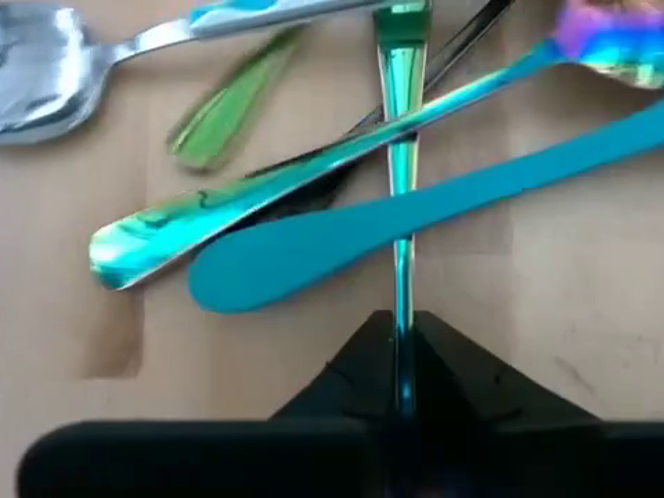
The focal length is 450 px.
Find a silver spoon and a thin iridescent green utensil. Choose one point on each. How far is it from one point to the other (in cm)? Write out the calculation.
Silver spoon: pixel (13, 64), depth: about 10.4 cm
Thin iridescent green utensil: pixel (212, 130), depth: about 10.7 cm
Gap in the image plane: about 4.8 cm
Depth gap = 10.7 - 10.4 = 0.3 cm
Distance = sqrt(gap in the image plane^2 + depth gap^2) = sqrt(4.8^2 + 0.3^2) = 4.8 cm
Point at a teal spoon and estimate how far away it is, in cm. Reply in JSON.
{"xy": [282, 255], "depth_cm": 9.9}
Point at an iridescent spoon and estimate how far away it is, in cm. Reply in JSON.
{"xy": [639, 42], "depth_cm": 10.0}
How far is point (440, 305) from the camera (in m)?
0.109
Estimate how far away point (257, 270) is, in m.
0.099
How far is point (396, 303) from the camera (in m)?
0.107
